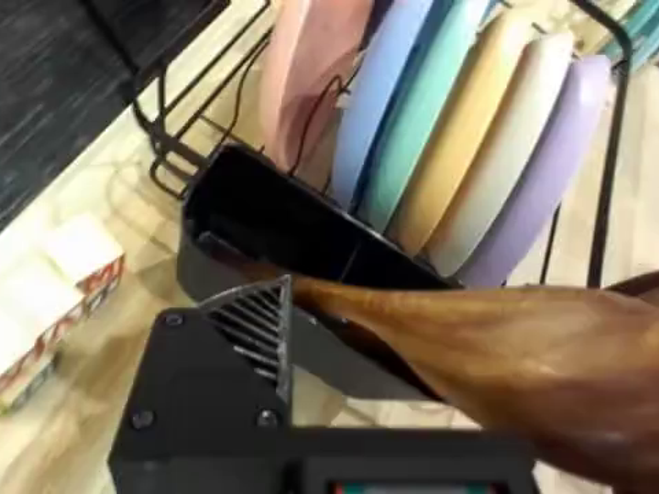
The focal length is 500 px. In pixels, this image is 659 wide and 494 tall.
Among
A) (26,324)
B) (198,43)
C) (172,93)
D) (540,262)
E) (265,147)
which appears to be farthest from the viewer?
(540,262)

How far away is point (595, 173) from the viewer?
21.71 inches

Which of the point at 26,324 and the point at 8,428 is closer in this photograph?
the point at 26,324

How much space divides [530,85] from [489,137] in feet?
0.105

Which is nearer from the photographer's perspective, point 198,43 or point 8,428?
point 8,428

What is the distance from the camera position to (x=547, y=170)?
0.905ft

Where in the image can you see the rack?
[607,187]

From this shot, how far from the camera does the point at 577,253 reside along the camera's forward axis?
0.488 m

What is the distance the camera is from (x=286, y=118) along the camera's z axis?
0.333 metres

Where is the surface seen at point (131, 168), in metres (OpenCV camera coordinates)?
(-0.136, -0.054, 0.334)

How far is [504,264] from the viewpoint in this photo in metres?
0.306

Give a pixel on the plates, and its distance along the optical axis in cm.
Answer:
(461, 124), 27.2 cm

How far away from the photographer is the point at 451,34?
265 mm

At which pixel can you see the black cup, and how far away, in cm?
(269, 225), 27.2 cm

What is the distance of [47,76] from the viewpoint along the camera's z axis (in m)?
1.250

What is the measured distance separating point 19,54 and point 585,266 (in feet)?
4.543

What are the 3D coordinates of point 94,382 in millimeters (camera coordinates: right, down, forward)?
(-133, 76, 273)

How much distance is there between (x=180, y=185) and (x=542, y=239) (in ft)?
1.082

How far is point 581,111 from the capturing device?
0.273 metres

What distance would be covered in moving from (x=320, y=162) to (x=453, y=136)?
0.148 metres
